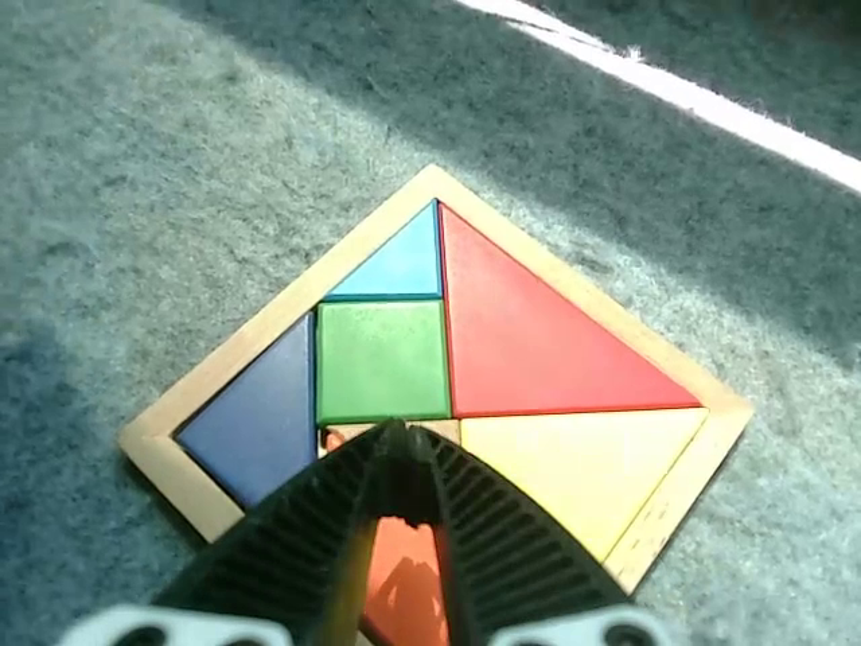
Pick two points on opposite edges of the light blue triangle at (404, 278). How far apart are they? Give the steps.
Physical span ≈ 2.0 cm
Edge pixels: (379, 249), (422, 298)
Span in pixels = sqrt((422 - 379)^2 + (298 - 249)^2) = 65 px
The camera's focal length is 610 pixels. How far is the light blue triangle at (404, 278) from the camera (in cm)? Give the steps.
Distance from the camera = focal length * physical span / span in pixels = 610 * 2.0 / 65 = 18.8 cm
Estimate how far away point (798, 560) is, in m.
0.16
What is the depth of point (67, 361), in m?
0.17
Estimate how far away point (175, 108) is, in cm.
20.6
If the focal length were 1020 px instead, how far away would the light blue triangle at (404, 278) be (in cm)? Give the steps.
Distance from the camera = focal length * physical span / span in pixels = 1020 * 2.0 / 65 = 31.4 cm
